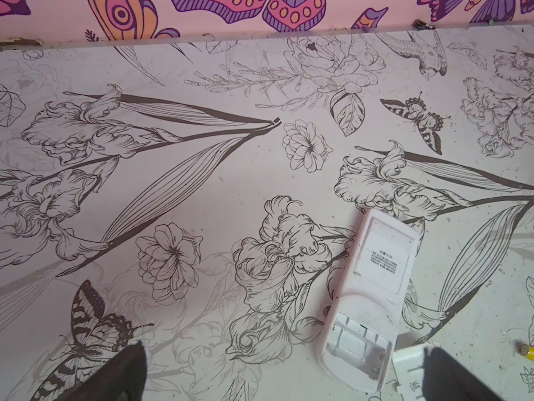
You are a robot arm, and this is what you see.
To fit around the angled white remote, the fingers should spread 6 cm.
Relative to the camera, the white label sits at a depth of 26 cm.
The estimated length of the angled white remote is 14 cm.
